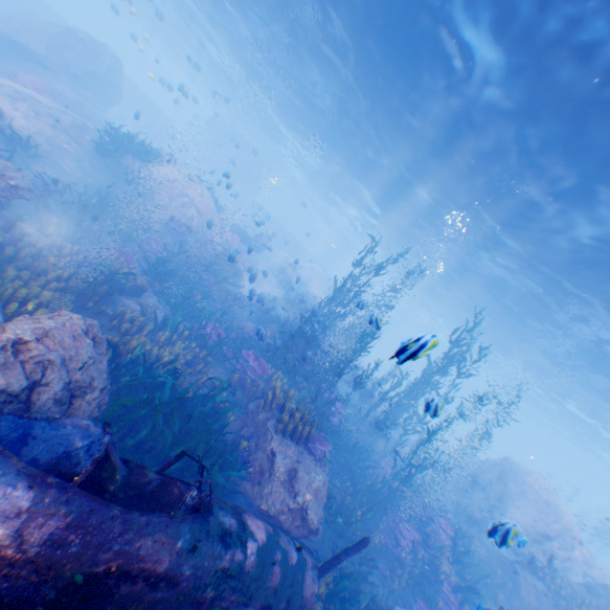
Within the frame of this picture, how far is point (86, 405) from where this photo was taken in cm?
482

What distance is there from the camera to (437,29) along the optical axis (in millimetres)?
10781

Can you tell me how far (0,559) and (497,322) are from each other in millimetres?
31855

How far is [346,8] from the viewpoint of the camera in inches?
523

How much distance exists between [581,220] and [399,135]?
30.7 ft

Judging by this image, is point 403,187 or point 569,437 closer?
point 403,187

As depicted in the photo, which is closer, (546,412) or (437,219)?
(437,219)

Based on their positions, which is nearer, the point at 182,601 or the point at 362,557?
the point at 182,601

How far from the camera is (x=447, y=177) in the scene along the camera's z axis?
16.9m

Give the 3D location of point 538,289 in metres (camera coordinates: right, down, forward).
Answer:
(13.05, -0.86, 18.49)

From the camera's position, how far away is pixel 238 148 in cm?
2383

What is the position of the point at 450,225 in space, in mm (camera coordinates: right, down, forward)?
(9125, -4956, 20883)

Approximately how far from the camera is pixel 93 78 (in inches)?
926

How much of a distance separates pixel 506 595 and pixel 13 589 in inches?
657

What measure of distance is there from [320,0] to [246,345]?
1453cm

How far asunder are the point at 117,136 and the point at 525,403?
53.0 metres

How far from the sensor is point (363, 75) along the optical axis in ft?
52.0

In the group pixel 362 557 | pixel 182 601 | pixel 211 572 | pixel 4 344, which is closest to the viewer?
pixel 182 601

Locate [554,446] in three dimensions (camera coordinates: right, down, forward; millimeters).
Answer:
(41098, 23327, 54028)

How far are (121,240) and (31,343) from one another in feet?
28.6

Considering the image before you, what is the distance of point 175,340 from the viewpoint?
360 inches

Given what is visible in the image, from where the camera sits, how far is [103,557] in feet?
9.21

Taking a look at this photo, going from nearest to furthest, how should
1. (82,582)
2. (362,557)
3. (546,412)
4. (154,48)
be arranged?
1. (82,582)
2. (362,557)
3. (546,412)
4. (154,48)
